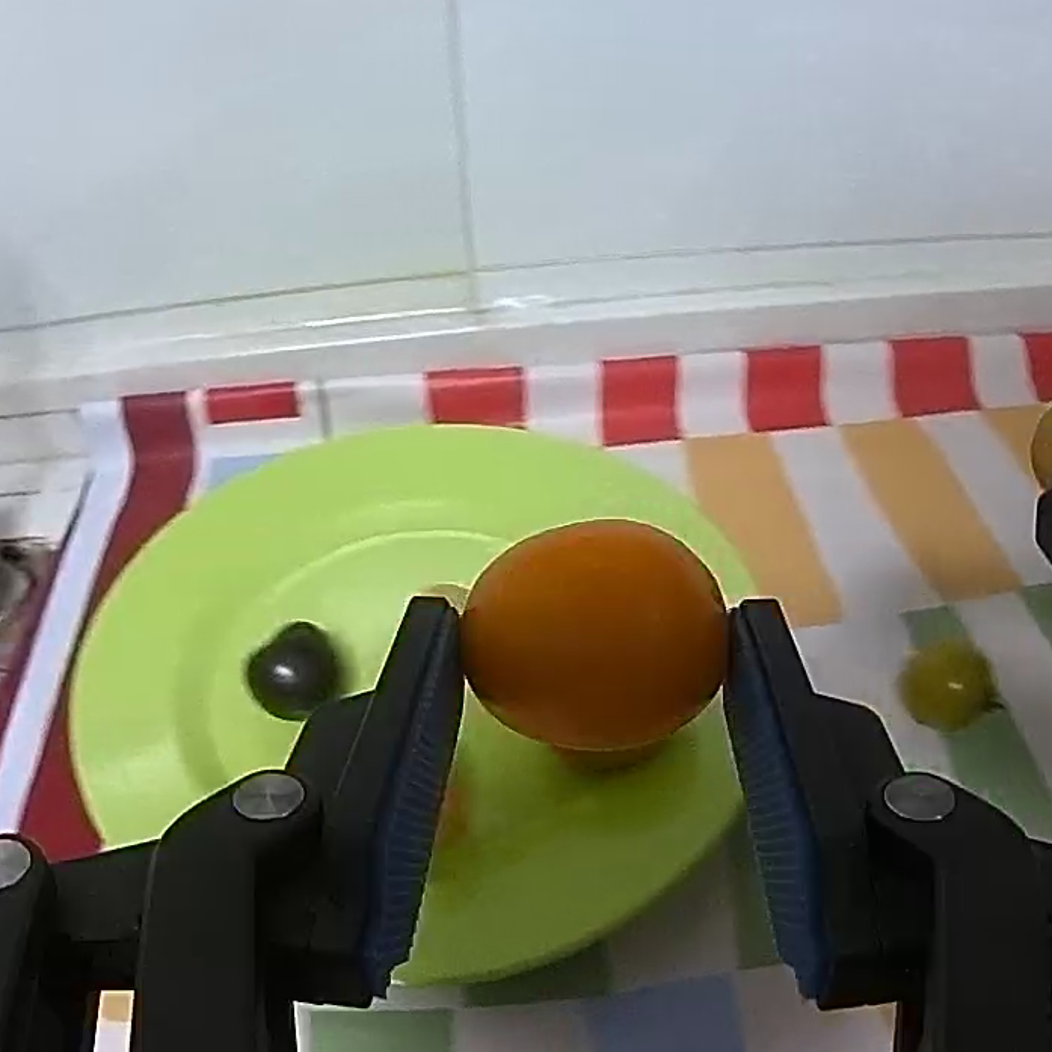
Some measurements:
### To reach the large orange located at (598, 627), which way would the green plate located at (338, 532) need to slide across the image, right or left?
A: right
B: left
A

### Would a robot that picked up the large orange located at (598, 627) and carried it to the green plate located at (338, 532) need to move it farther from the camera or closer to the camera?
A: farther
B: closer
A

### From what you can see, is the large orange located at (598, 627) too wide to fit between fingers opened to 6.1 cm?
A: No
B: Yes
A

